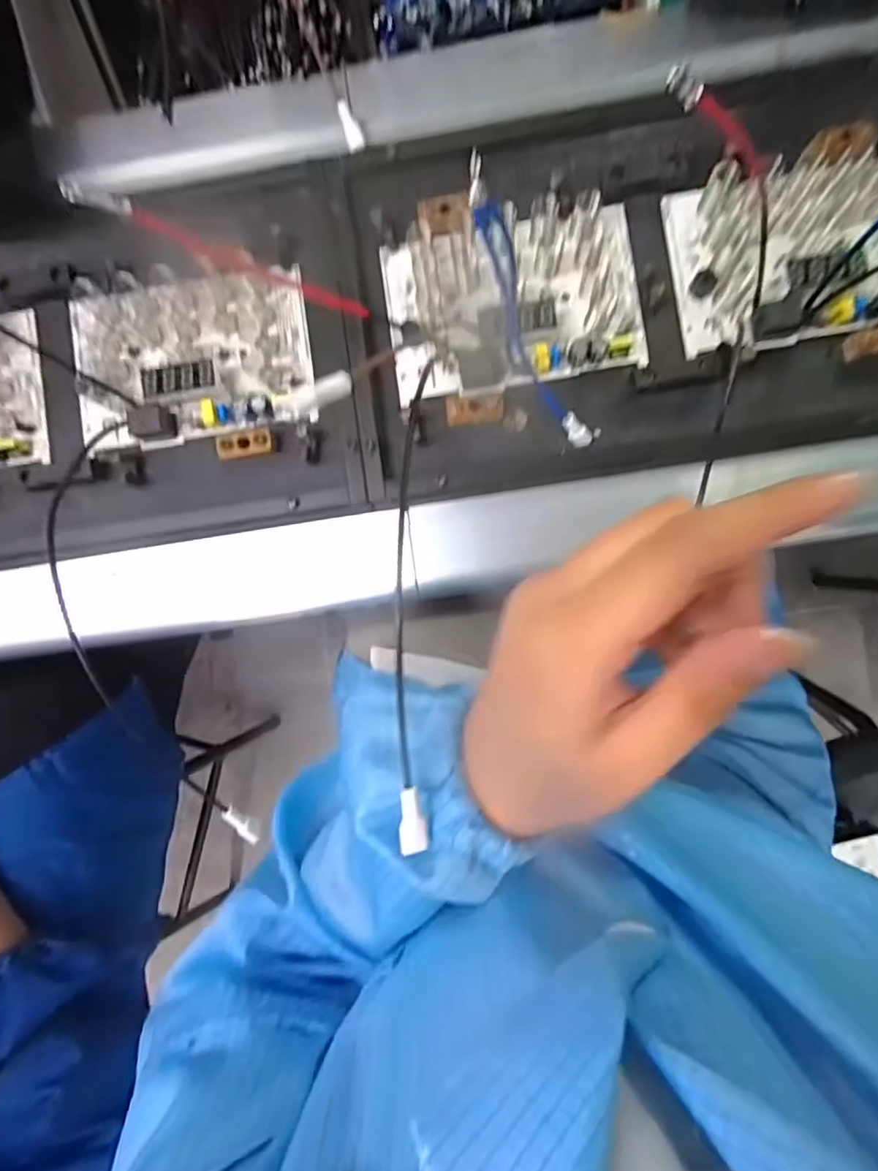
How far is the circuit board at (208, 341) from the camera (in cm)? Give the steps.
Edge pixels: (74, 358), (312, 357)
Real span ≈ 13.2 cm
Span in pixels = √((312 − 74)² + (358 − 357)²) = 238 px
Focal length ≈ 570 px
Distance = focal length × real span / span in pixels = 570 × 13.2 / 238 = 31.6 cm
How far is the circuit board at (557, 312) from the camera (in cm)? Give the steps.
Edge pixels: (385, 310), (634, 270)
Real span ≈ 13.4 cm
Span in pixels = √((634 − 385)² + (310 − 270)²) = 252 px
Distance = focal length × real span / span in pixels = 570 × 13.4 / 252 = 30.3 cm
